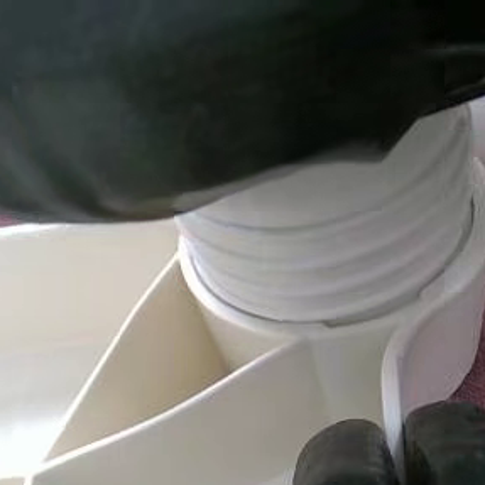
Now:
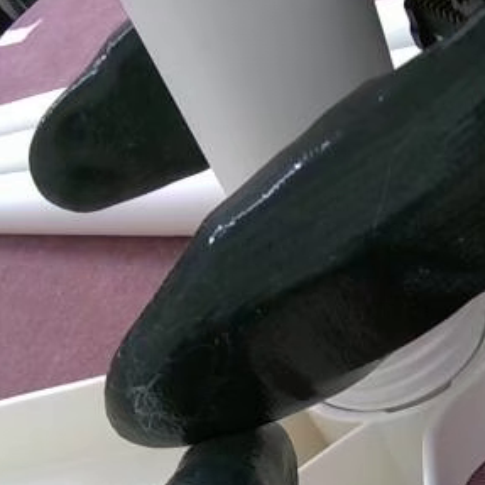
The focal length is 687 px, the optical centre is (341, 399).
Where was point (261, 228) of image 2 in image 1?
moved
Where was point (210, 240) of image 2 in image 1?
moved
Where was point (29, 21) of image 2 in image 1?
out of view
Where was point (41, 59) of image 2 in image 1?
out of view
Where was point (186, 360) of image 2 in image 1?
moved
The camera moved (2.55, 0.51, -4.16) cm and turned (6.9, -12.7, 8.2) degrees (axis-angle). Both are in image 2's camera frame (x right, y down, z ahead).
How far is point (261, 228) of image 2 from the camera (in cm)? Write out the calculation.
Match in image 1: it moved, so can't triangulate
Depth by eye ≈ 6.7 cm
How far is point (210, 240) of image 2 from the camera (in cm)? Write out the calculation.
Match in image 1: it moved, so can't triangulate
Depth by eye ≈ 7.1 cm
